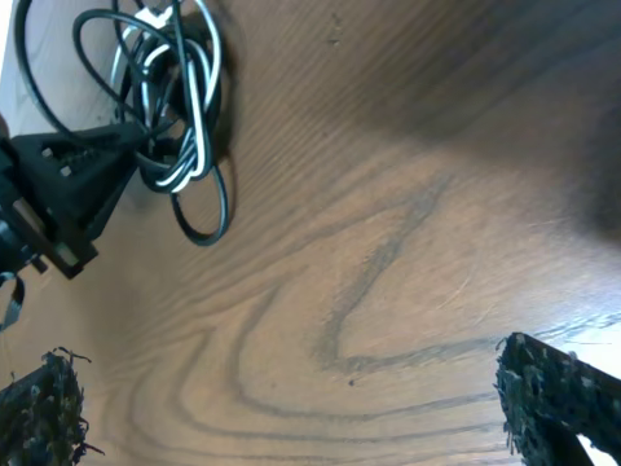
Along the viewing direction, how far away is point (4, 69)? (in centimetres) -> 60 centimetres
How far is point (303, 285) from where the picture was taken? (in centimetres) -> 22 centimetres
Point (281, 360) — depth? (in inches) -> 10 inches
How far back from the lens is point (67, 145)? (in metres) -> 0.26 metres
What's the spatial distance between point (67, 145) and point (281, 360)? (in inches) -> 8 inches
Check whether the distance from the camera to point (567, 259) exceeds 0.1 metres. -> yes
